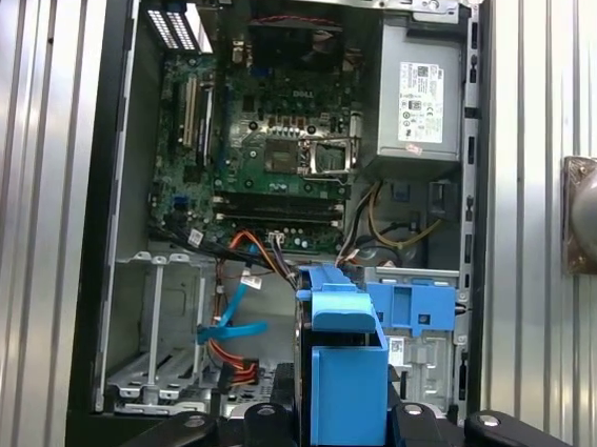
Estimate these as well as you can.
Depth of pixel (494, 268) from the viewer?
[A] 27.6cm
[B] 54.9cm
B

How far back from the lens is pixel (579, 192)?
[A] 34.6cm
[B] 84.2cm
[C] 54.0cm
C

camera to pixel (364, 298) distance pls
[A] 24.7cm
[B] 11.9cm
B

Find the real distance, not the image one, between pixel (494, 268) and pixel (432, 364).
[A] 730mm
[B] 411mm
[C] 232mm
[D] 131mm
C

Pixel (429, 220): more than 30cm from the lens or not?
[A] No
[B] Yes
B

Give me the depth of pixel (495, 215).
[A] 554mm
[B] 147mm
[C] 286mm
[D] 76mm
A

